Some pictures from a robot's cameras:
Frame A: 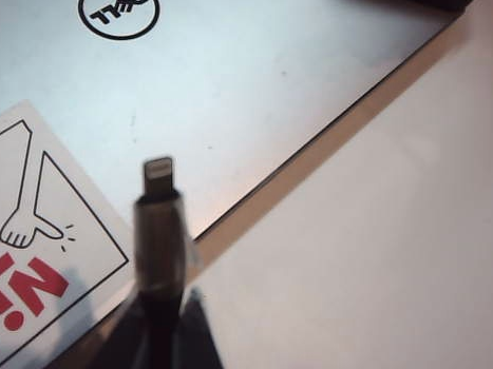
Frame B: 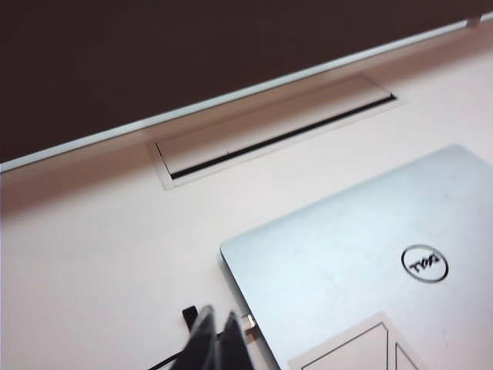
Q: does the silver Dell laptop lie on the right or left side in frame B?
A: right
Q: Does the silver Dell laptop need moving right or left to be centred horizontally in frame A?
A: right
